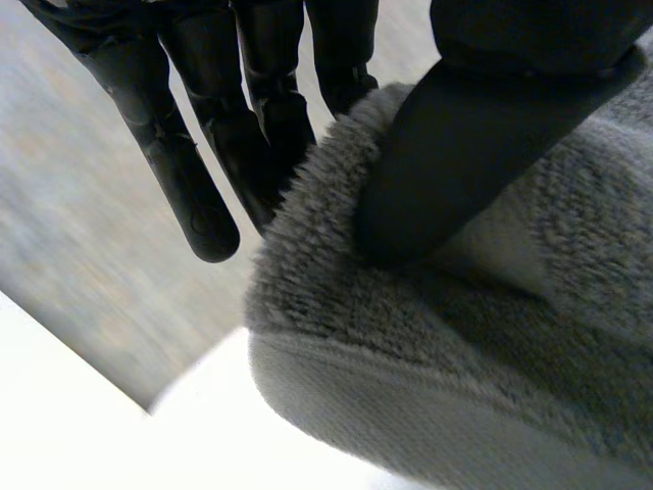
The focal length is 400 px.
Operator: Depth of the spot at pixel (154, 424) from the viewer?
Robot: 60.4cm
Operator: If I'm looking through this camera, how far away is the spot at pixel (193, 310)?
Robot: 66.8cm
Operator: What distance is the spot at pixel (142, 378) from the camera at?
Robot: 66.7cm
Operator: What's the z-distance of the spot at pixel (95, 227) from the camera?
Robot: 60.4cm
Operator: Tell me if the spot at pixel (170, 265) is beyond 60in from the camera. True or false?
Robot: false
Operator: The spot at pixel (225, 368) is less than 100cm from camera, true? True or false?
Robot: true
